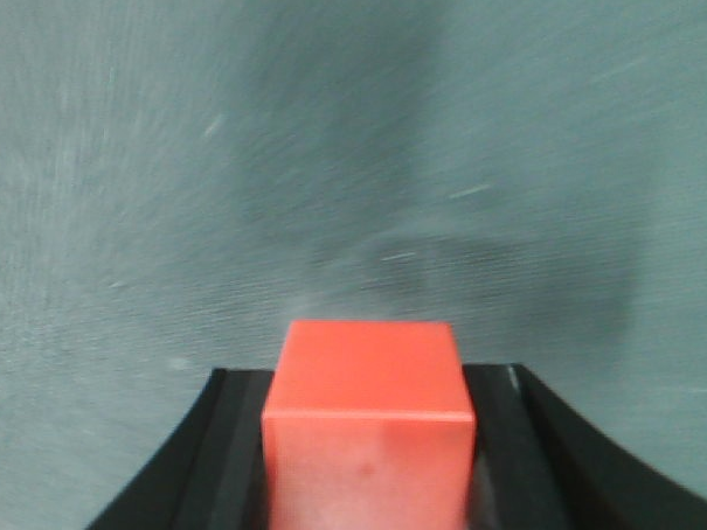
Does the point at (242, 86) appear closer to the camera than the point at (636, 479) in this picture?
No
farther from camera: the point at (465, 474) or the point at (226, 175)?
point at (226, 175)
